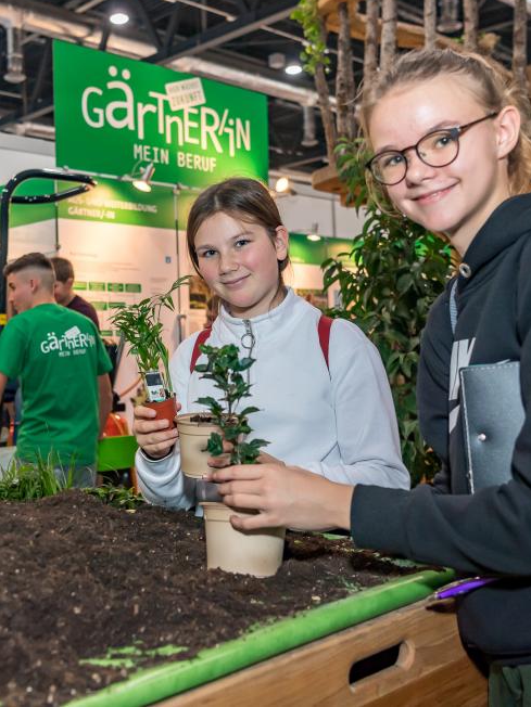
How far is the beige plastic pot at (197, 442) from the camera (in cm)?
143.2
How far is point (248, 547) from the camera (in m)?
1.328
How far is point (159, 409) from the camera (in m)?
1.563
